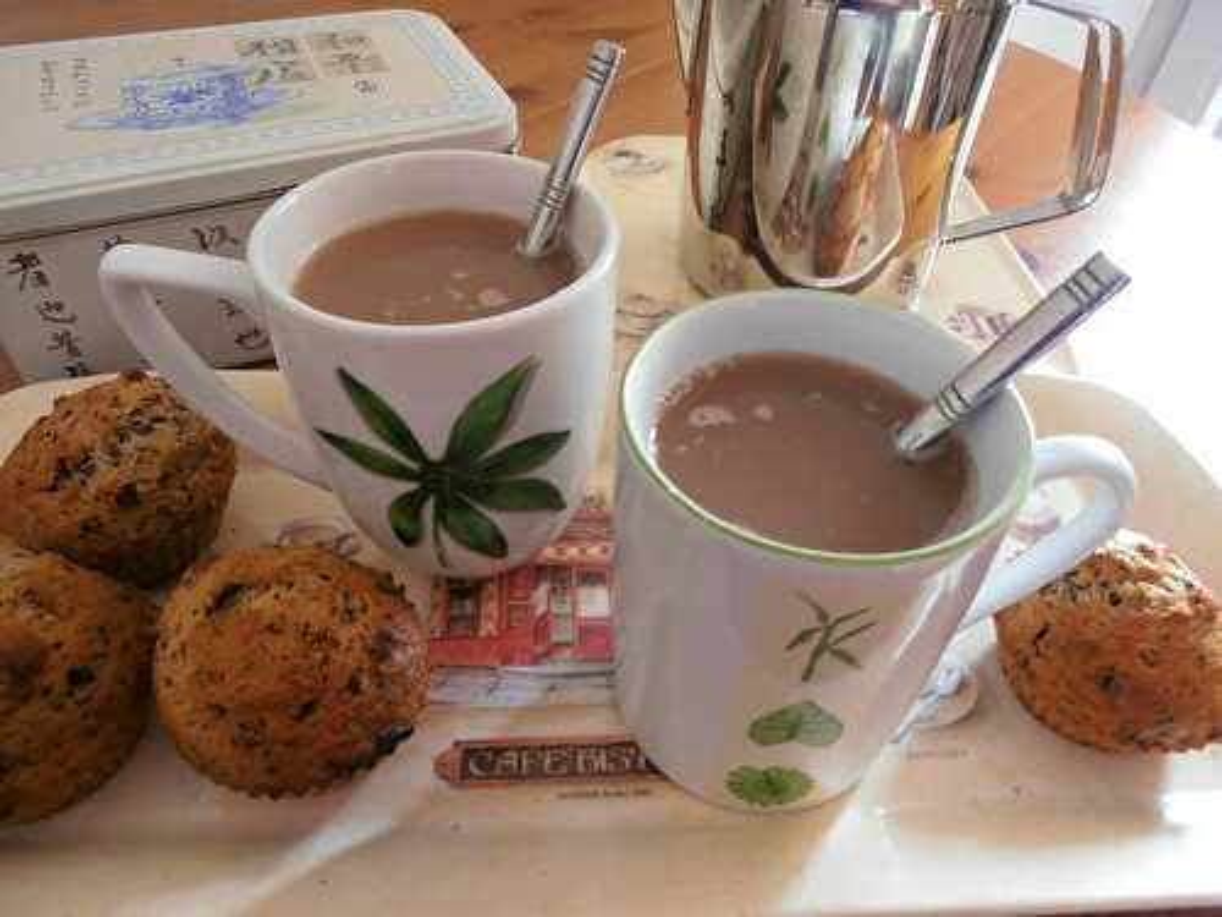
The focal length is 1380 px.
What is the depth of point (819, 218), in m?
0.446
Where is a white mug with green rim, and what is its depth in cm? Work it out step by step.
Pixel: (815, 619)
Opposite edges: (658, 761), (966, 350)
Size in pixels = √((966 - 658)² + (761 - 350)²) = 514 px
Physical size ≈ 10.9 cm
Distance from the camera = focal length · physical size / size in pixels = 1380 · 10.9 / 514 = 29.3 cm
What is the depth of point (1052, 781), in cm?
33.6
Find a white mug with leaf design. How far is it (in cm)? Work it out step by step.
Pixel: (409, 392)
Opposite edges: (120, 245), (595, 451)
Size in pixels = √((595 - 120)² + (451 - 245)²) = 518 px
Physical size ≈ 12.5 cm
Distance from the camera = focal length · physical size / size in pixels = 1380 · 12.5 / 518 = 33.3 cm
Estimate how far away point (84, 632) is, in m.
0.314
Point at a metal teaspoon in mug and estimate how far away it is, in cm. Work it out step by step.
Pixel: (1010, 355)
Opposite edges: (900, 451), (1118, 267)
Size in pixels = √((1118 - 900)² + (451 - 267)²) = 285 px
Physical size ≈ 5.9 cm
Distance from the camera = focal length · physical size / size in pixels = 1380 · 5.9 / 285 = 28.6 cm
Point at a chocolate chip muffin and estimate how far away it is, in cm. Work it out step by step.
Pixel: (289, 668)
Opposite edges: (155, 676), (426, 663)
Size in pixels = √((426 - 155)² + (676 - 663)²) = 271 px
Physical size ≈ 6.0 cm
Distance from the camera = focal length · physical size / size in pixels = 1380 · 6.0 / 271 = 30.6 cm
